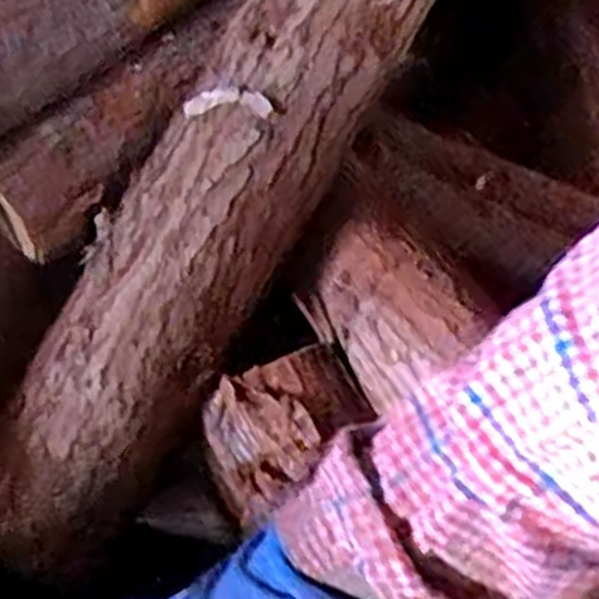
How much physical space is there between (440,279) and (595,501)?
0.857ft

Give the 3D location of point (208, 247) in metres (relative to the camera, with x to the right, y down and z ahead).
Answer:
(-0.056, -0.032, 0.555)

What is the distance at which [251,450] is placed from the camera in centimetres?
57.2

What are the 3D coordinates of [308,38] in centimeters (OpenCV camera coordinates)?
(0.5, -16.3, 56.6)

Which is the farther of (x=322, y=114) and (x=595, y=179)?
(x=595, y=179)

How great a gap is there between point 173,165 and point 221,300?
0.297 feet

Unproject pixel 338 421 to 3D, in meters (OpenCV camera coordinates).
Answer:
(0.024, 0.077, 0.584)

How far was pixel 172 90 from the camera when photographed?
0.630 metres

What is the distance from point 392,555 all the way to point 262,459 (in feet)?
0.640

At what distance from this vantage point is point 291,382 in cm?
58.3

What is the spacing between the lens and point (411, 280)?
59.6cm

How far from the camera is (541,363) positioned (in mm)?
343

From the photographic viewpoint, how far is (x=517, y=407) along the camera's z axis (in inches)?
13.84

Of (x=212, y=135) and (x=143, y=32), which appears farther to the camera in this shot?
(x=143, y=32)

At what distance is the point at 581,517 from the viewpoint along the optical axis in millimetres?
356

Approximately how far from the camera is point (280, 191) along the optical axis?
0.570 metres

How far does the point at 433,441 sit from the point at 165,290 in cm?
22.3

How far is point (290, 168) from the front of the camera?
56.8 cm

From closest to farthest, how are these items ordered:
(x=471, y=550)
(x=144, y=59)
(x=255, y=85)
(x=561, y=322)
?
1. (x=561, y=322)
2. (x=471, y=550)
3. (x=255, y=85)
4. (x=144, y=59)

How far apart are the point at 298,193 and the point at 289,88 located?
0.067 metres

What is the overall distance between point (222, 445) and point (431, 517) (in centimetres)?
22.7

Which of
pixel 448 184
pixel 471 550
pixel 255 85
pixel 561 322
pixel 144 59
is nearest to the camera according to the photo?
pixel 561 322

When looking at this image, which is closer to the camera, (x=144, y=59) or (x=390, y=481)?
(x=390, y=481)
